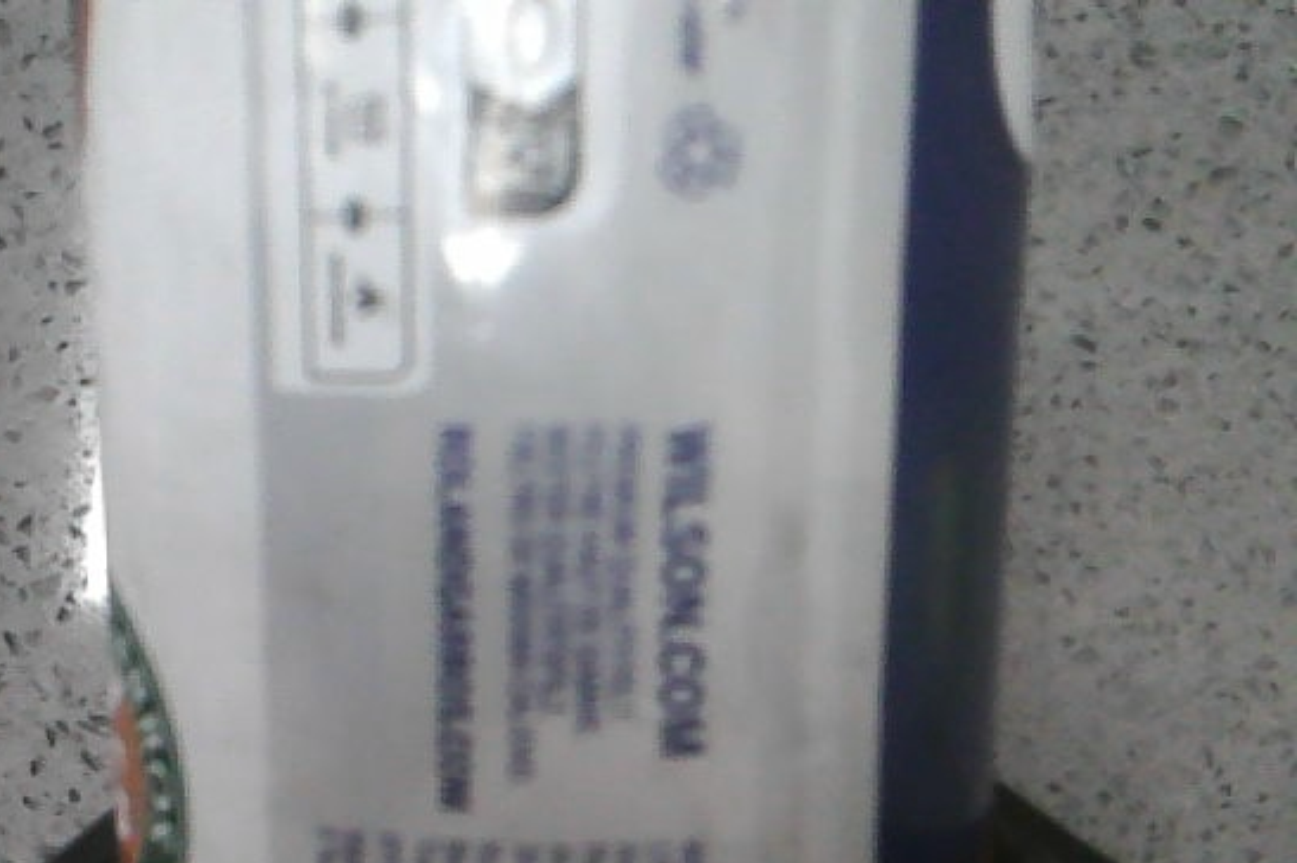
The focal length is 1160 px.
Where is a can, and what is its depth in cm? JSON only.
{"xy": [556, 342], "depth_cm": 6.5}
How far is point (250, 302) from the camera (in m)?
0.066
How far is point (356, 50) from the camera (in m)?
0.063
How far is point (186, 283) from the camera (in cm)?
6.6
